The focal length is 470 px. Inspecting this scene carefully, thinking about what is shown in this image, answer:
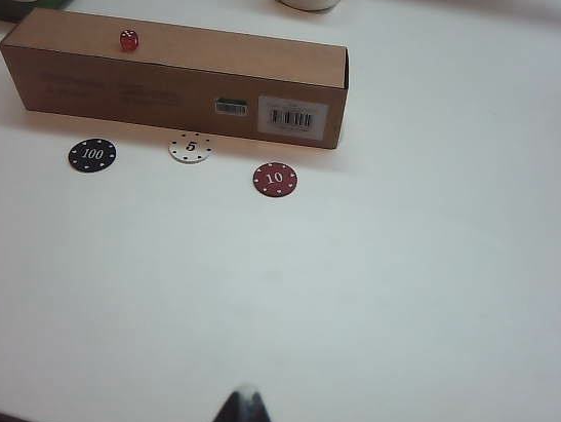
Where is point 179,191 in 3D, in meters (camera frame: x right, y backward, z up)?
(-0.084, -0.392, 0.016)

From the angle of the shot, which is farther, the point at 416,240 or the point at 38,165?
the point at 38,165

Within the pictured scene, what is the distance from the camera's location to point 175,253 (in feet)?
1.159

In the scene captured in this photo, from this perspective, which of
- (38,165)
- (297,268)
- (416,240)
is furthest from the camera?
(38,165)

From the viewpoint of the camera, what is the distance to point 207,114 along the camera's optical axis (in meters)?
0.421

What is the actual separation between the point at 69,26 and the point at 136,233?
201 mm

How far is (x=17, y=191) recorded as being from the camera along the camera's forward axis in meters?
0.381

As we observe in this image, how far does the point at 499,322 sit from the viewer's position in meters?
0.333

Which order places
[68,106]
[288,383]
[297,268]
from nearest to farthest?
[288,383]
[297,268]
[68,106]

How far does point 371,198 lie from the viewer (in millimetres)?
400

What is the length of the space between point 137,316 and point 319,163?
203 millimetres

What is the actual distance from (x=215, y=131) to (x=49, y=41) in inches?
6.09

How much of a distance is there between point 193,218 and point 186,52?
5.66 inches

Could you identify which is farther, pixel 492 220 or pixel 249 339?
pixel 492 220

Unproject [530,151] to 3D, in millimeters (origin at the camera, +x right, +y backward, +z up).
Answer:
(243, -451, 58)

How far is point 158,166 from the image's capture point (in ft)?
1.338

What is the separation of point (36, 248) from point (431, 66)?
1.449 feet

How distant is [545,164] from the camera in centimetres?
44.1

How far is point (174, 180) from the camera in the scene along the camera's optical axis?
0.399 m

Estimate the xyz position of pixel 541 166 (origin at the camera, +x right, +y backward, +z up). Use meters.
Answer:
(0.246, -0.438, 0.042)

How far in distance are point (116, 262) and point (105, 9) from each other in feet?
1.183

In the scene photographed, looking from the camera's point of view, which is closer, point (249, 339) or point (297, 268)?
point (249, 339)

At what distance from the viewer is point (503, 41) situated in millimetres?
575
